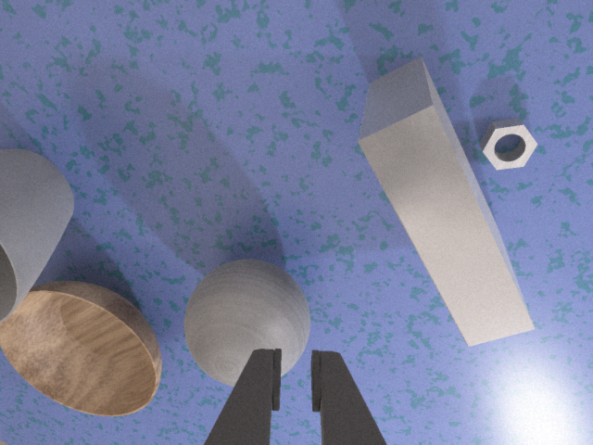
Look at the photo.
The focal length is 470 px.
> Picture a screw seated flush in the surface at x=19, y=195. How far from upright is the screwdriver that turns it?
About 77°
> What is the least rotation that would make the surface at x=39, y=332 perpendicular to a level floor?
About 41°
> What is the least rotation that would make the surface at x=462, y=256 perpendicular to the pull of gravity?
About 0°
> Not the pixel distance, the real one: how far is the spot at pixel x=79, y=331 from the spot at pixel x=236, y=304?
About 0.167m
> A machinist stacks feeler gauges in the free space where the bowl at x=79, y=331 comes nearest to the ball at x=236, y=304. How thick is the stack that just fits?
About 0.036m
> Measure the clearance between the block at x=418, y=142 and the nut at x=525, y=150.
About 0.007m
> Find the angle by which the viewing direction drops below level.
About 58°
